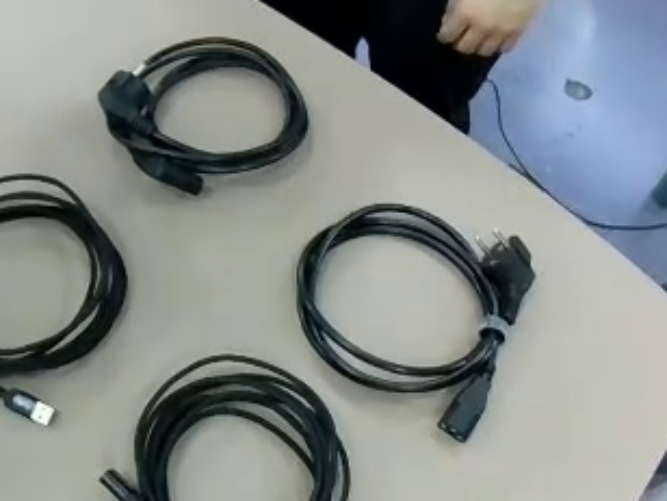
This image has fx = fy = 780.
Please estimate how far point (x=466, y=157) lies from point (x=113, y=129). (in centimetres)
Best guess: 29.2 centimetres.
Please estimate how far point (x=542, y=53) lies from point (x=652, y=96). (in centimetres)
Best guess: 34.5 centimetres.
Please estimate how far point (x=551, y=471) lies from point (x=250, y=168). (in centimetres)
Best guess: 31.3 centimetres.
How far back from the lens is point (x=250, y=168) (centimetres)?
That's 59.2 centimetres.
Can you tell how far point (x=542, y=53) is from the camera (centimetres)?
Depth: 212.2 centimetres.
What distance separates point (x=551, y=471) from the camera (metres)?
I'd estimate 0.527 metres.
